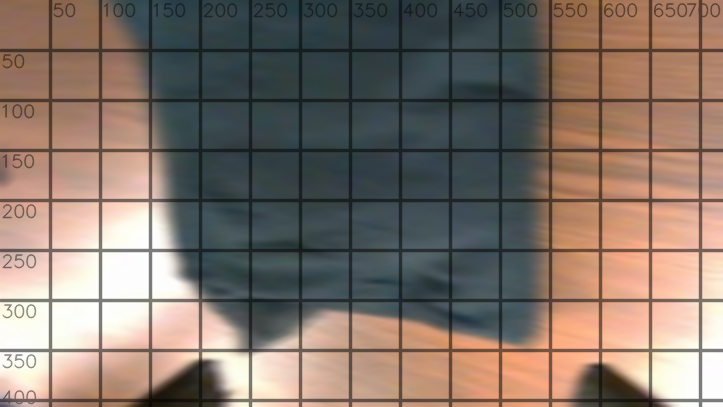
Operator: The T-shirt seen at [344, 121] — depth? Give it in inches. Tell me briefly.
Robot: I'd estimate 9.8 inches.
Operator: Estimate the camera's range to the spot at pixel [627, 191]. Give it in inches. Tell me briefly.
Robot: Its depth is about 9.1 inches.
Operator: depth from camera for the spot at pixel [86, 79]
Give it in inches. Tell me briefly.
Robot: 15.1 inches or so.
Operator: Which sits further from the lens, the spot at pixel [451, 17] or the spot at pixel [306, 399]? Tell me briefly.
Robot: It would be the spot at pixel [306, 399].
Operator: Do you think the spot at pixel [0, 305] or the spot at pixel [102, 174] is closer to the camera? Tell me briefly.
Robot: The spot at pixel [102, 174], I think.
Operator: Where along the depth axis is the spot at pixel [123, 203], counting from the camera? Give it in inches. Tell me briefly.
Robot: 15.8 inches or so.
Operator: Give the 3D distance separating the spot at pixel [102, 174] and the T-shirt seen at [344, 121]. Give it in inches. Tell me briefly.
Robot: Somewhere around 9.2 inches.
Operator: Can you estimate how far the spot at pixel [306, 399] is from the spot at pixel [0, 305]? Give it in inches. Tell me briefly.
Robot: About 13.4 inches.
